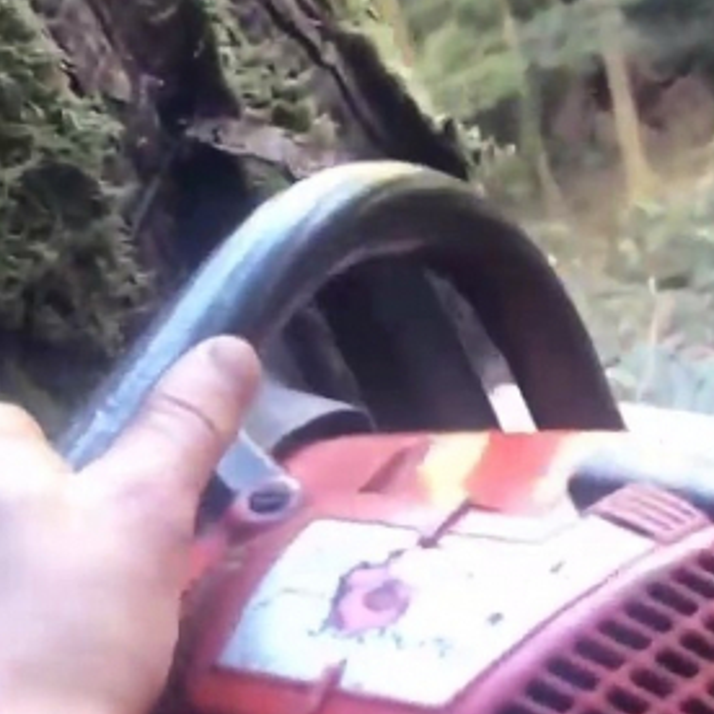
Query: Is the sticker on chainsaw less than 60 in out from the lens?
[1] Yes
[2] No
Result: [1]
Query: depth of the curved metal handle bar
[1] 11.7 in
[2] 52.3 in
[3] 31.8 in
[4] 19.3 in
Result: [3]
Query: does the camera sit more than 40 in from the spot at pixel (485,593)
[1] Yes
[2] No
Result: [2]
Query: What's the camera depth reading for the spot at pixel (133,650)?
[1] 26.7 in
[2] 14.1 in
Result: [1]
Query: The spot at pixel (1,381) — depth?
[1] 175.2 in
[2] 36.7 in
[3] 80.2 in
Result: [2]
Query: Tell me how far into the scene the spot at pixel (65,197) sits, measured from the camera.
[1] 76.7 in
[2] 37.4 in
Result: [2]
